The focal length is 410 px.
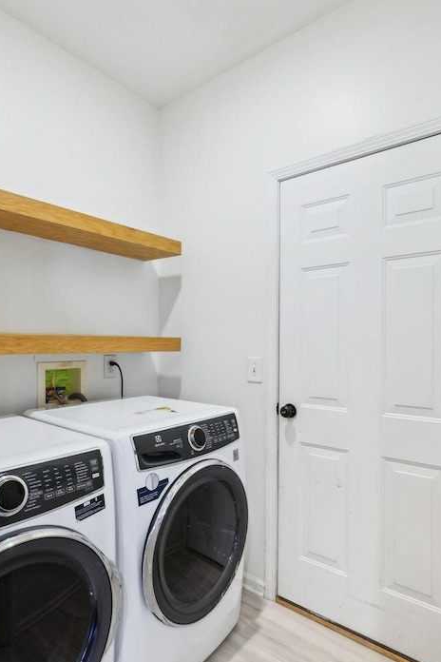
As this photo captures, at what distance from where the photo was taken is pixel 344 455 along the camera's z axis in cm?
181

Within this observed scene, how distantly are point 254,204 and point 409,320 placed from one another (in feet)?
2.98

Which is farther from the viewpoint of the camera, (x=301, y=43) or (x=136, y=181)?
(x=136, y=181)

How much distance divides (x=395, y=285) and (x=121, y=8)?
164cm

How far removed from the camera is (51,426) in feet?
4.76

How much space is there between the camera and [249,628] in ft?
5.81

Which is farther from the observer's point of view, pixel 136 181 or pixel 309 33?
pixel 136 181

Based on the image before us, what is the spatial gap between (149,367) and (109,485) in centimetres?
124

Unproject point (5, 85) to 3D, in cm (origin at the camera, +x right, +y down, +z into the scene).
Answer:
(-95, -108, 175)

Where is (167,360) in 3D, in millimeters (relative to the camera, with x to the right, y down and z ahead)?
(-318, 179, 2428)

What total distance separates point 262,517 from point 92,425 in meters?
1.04

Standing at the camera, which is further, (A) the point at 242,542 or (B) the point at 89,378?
(B) the point at 89,378

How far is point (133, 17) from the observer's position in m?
1.81

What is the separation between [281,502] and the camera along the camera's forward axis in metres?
1.98

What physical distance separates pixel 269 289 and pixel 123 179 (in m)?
1.05

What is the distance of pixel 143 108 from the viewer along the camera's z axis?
241 cm

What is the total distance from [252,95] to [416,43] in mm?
747

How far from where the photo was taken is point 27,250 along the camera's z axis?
182cm

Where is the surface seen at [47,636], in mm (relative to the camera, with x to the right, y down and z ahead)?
(-449, 789, 1027)

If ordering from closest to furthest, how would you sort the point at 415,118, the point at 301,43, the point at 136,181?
the point at 415,118, the point at 301,43, the point at 136,181

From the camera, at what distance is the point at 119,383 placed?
87.7 inches

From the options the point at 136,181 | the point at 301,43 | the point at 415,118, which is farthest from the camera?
the point at 136,181

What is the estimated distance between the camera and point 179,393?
2.37 meters
